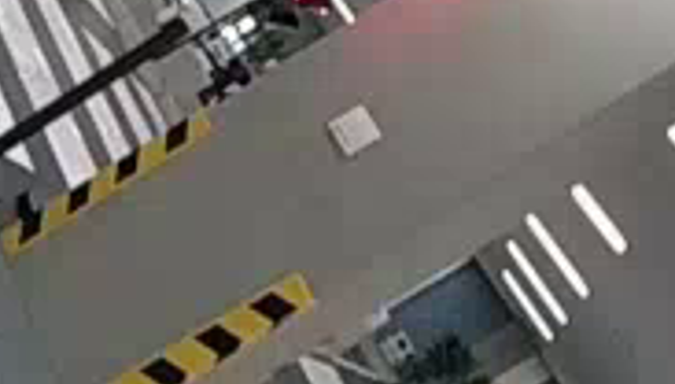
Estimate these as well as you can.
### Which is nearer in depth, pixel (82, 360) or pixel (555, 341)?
Pixel (82, 360) is closest.

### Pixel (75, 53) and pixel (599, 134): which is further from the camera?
That's pixel (75, 53).

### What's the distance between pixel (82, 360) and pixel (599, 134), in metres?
Somewhere around 1.72 m.

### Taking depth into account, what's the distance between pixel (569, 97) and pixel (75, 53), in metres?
I'd say 3.87 m.

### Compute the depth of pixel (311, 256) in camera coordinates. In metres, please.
About 2.38 m.

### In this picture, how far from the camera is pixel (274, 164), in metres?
About 2.48 m from the camera.

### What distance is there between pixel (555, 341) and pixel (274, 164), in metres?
Somewhere around 8.54 m.

